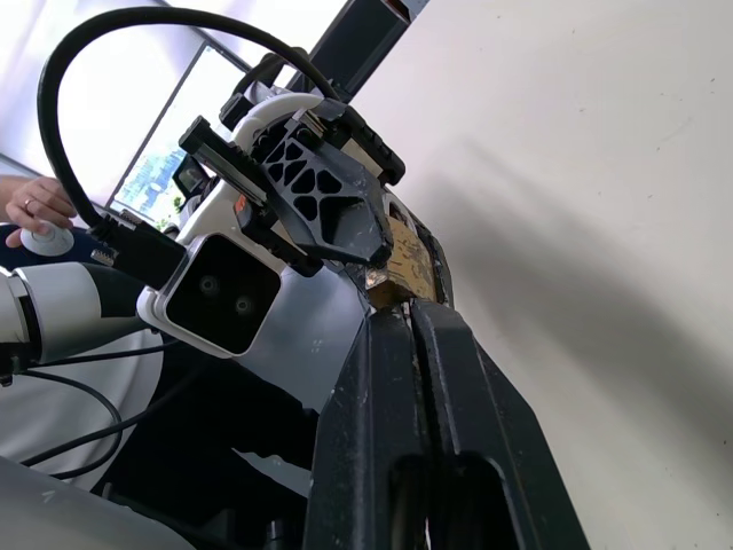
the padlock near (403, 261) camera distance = 106 millimetres
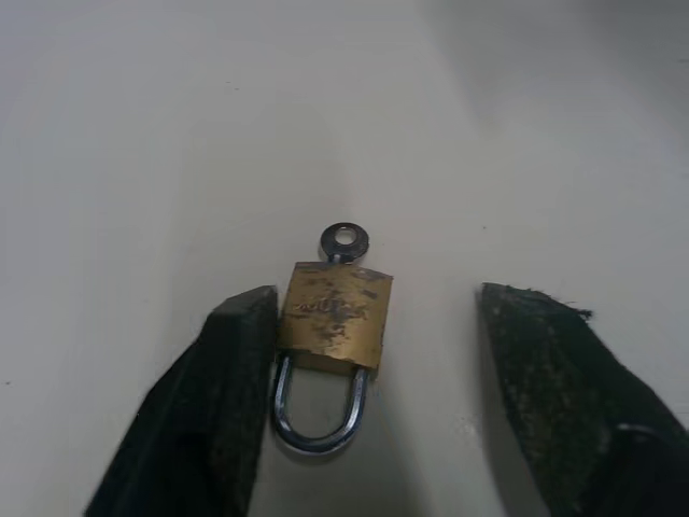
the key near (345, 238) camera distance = 113 millimetres
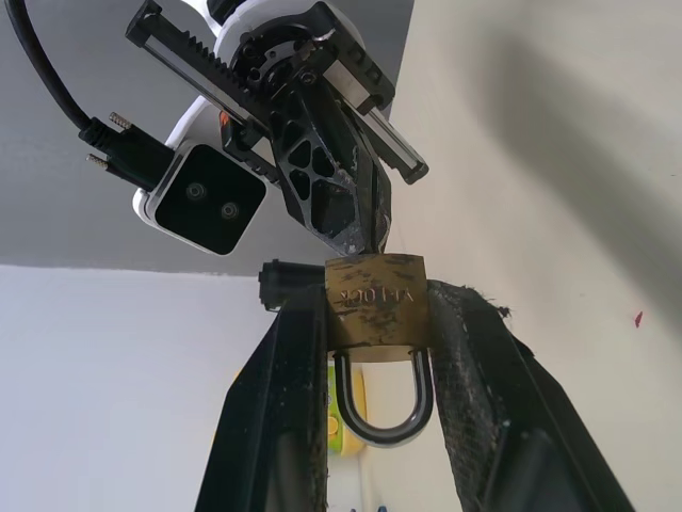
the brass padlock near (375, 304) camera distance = 91 millimetres
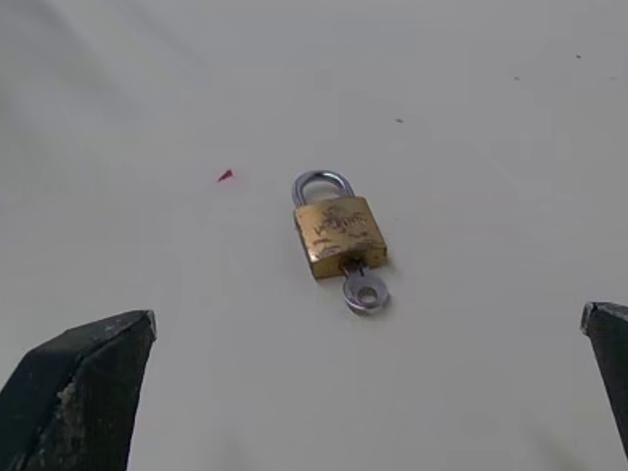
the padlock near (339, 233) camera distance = 192 millimetres
